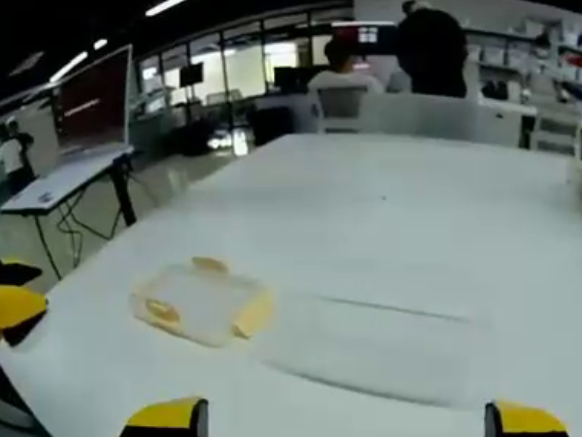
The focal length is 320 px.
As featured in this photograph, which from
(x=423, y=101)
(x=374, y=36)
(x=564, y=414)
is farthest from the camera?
(x=374, y=36)

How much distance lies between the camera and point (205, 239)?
1.743ft

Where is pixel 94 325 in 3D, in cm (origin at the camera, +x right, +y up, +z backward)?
(-27.2, -13.1, -36.4)

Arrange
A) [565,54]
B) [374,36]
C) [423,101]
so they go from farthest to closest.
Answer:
[565,54], [374,36], [423,101]

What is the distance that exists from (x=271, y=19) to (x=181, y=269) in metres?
6.021

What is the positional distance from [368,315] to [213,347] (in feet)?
0.543

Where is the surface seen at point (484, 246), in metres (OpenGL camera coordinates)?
(0.274, -0.033, -0.402)

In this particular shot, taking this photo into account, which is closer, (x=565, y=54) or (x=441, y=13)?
(x=441, y=13)

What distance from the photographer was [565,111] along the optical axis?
2021 mm

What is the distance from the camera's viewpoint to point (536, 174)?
66.4 centimetres

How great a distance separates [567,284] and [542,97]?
4283mm

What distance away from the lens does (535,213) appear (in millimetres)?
472

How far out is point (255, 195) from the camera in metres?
0.687

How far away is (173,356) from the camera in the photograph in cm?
30.3

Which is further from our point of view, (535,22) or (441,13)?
(535,22)

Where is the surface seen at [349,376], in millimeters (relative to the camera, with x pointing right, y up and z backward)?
(49, -136, -254)

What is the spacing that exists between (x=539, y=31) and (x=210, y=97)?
5712 mm

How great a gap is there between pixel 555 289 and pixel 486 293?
103mm

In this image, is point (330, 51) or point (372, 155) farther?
point (330, 51)

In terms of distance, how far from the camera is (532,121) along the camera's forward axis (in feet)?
7.679

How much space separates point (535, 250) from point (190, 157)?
196.97 inches

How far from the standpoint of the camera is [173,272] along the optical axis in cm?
45.4

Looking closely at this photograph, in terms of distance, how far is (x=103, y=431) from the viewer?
220 millimetres
